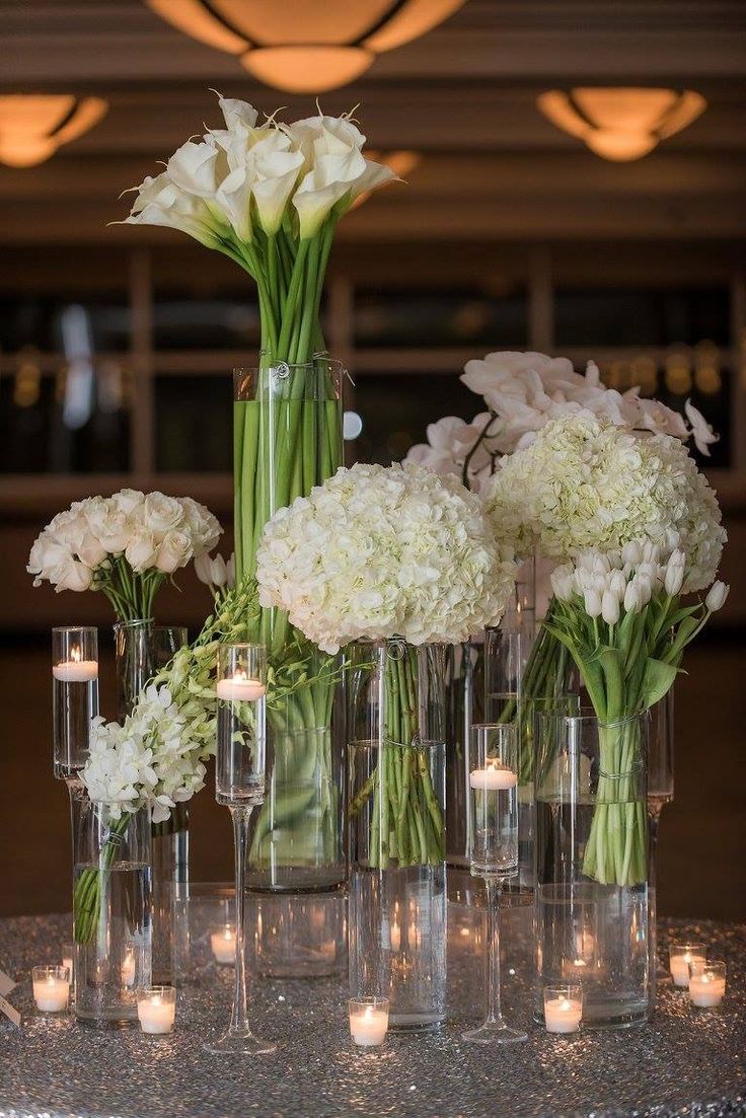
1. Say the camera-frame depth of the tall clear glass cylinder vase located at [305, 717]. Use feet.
10.0 feet
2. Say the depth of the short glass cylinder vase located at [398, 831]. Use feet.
9.2 feet
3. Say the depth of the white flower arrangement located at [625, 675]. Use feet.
9.2 feet
